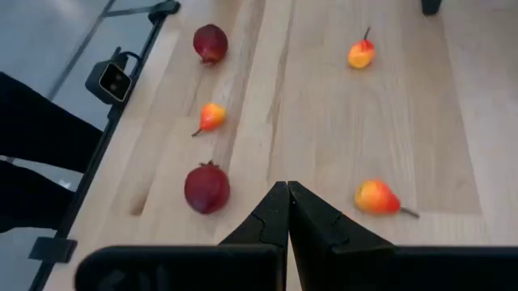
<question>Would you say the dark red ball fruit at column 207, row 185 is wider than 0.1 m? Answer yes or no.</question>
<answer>no</answer>
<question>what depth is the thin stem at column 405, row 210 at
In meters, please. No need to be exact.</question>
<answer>0.23 m</answer>
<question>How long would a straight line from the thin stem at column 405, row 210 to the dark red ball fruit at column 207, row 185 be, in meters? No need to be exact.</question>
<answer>0.18 m</answer>
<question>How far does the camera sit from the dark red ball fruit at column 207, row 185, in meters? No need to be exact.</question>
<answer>0.25 m</answer>
